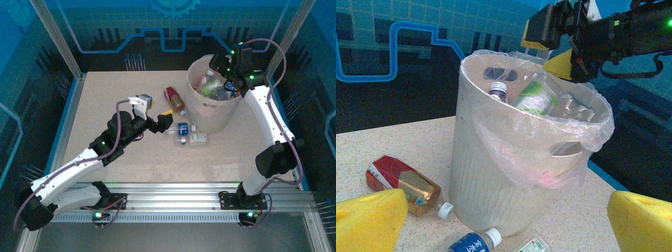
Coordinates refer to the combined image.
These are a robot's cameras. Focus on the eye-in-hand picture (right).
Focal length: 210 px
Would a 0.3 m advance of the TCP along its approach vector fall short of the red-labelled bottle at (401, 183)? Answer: no
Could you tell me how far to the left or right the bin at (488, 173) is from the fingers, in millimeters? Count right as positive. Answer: -29
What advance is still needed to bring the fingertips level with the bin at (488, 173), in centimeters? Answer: 17.6
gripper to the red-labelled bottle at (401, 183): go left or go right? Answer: left
